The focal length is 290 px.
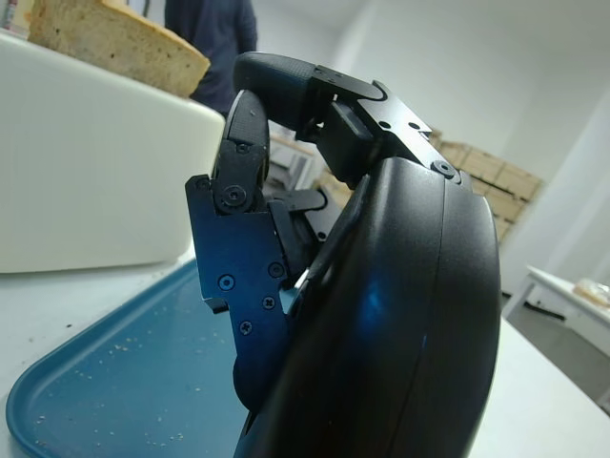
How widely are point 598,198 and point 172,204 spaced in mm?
4302

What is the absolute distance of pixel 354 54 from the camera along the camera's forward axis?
3.044m

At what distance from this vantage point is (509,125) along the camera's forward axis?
10.425 feet

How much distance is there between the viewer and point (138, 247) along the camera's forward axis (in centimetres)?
26.9

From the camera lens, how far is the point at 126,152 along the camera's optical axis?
224mm

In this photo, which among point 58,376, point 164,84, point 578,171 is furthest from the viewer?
point 578,171

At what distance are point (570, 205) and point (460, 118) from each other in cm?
149.9

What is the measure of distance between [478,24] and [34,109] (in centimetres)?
390.9

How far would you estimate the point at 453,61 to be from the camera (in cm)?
300.9

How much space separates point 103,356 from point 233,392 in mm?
87

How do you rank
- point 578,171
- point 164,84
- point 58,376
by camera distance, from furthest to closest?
point 578,171, point 164,84, point 58,376

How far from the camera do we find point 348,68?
309.6 centimetres

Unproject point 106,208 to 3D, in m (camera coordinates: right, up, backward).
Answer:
(-0.155, 0.014, -0.233)

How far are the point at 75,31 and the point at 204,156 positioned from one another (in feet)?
0.410

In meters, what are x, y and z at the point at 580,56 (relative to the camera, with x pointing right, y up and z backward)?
(2.953, 1.756, -2.861)

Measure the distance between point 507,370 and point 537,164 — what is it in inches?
146.68

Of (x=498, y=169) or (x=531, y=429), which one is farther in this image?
(x=498, y=169)

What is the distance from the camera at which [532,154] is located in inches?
125.28

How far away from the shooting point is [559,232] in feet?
10.268

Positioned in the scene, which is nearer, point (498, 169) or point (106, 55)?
point (106, 55)

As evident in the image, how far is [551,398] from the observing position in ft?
1.192

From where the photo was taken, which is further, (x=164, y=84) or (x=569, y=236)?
(x=569, y=236)

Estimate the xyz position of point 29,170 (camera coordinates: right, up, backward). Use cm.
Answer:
(-17.6, 3.6, -18.5)
